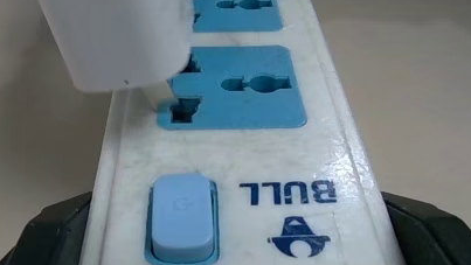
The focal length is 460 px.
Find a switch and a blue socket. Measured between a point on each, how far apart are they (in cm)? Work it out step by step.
Switch: at (182, 217), depth ≈ 8.1 cm
Blue socket: at (237, 85), depth ≈ 11.5 cm
Difference in the image plane ≈ 3.3 cm
Depth difference = 11.5 − 8.1 = 3.4 cm
Straight-line distance = √(difference in the image plane² + depth difference²) = √(3.3² + 3.4²) = 4.7 cm
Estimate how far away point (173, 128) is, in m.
0.101
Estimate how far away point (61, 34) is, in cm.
7.8
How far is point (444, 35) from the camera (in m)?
0.188
